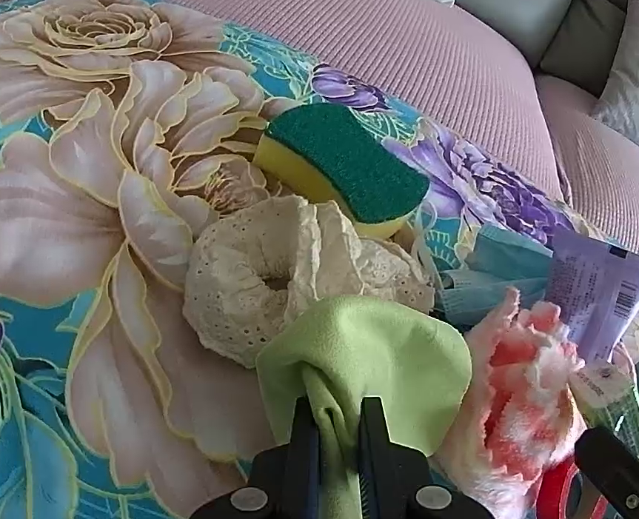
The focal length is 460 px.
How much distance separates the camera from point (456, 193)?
33.3cm

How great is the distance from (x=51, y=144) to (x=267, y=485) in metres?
0.23

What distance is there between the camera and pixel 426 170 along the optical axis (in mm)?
335

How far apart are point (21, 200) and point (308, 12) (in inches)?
15.18

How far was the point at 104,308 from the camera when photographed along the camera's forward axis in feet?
0.62

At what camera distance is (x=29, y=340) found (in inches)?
6.53

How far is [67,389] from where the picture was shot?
0.532 ft

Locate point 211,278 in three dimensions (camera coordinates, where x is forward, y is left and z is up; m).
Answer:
(0.190, 0.046, -0.008)

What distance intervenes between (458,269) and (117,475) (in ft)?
0.70

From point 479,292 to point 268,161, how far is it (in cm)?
14.2

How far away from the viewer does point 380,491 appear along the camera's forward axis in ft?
0.25

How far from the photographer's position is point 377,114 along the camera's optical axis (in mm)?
358

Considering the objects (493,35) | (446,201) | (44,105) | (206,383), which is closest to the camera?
(206,383)

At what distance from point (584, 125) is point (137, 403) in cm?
73.6

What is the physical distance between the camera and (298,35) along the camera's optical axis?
42.1 centimetres

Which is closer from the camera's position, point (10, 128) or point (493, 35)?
point (10, 128)

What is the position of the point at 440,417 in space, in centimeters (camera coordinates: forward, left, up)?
(14.0, -4.0, -5.2)

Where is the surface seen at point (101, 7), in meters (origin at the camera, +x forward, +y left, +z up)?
(0.335, 0.199, 0.234)

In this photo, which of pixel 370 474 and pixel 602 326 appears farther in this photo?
pixel 602 326

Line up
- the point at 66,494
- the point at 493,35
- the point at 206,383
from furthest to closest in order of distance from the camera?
the point at 493,35
the point at 206,383
the point at 66,494

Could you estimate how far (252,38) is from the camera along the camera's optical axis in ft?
1.25

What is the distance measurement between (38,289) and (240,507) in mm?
163
